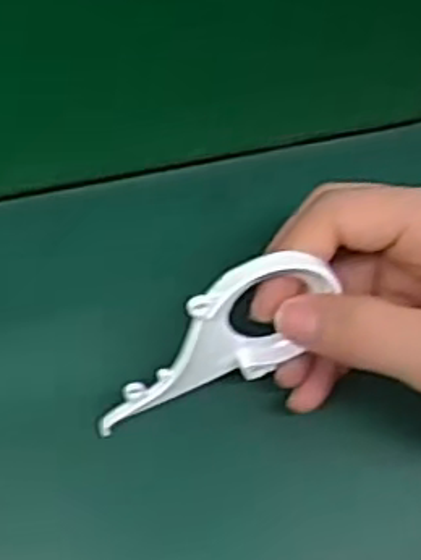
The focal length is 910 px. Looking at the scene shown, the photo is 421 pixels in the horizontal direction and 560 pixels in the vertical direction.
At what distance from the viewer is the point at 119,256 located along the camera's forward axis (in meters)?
0.335

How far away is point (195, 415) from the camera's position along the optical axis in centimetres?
33.1

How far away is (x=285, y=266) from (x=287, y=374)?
0.045m

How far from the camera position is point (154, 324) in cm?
33.1

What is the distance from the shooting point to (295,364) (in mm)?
309

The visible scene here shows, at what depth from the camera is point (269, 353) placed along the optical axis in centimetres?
30.7

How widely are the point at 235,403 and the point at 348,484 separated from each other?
5.8 centimetres

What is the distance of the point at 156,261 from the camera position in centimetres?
33.3

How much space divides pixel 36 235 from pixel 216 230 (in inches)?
2.62

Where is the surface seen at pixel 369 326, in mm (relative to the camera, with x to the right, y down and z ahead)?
(47, 14, 276)

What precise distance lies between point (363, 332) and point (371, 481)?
0.091 metres

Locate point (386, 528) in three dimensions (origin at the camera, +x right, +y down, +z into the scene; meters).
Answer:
(0.068, 0.095, 0.349)

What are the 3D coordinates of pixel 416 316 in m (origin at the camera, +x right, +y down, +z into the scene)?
(0.059, 0.011, 0.270)

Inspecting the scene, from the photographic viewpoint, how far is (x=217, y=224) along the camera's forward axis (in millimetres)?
339

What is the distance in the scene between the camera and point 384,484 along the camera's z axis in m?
0.342

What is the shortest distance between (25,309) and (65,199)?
44 mm

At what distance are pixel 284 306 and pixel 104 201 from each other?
0.088m

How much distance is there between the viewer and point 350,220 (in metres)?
0.285
